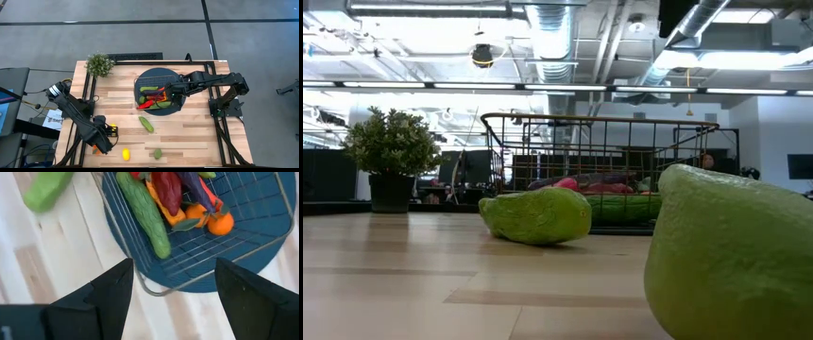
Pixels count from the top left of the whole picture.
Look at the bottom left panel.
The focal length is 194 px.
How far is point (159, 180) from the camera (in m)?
0.315
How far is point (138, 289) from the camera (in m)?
0.365
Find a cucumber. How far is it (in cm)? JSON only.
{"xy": [142, 211], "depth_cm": 32.1}
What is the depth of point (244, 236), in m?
0.381
